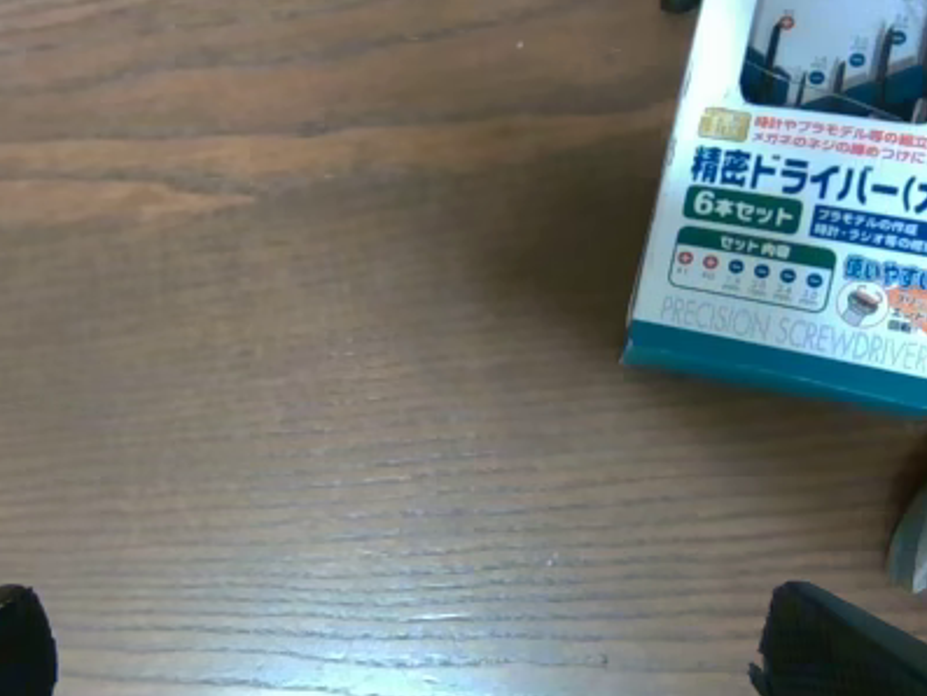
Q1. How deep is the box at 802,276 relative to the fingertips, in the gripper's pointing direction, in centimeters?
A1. 11.3 cm

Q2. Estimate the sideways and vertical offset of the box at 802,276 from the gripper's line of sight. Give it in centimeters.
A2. Right 10.3 cm, up 1.3 cm

